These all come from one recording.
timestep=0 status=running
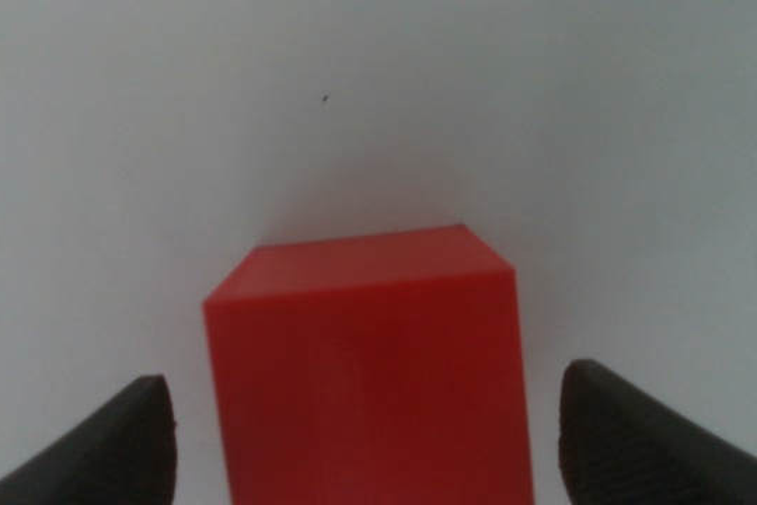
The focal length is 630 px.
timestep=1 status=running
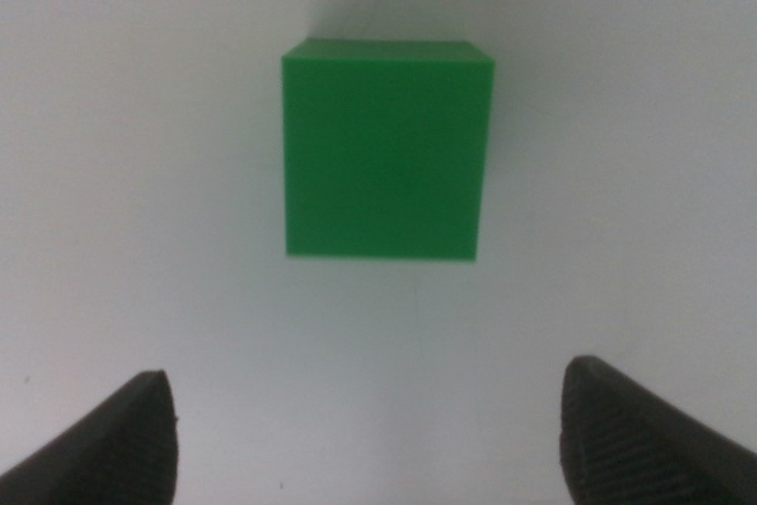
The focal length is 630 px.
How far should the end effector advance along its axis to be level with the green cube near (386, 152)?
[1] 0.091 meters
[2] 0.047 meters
[2]
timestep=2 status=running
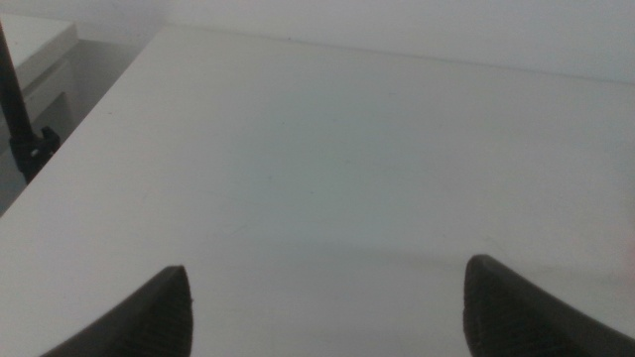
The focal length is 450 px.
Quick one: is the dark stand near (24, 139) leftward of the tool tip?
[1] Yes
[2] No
[1]
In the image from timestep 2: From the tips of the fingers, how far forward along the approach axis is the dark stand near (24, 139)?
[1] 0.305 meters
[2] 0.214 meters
[1]
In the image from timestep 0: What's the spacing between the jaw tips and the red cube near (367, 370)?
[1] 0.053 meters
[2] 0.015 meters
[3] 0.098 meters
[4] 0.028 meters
[2]
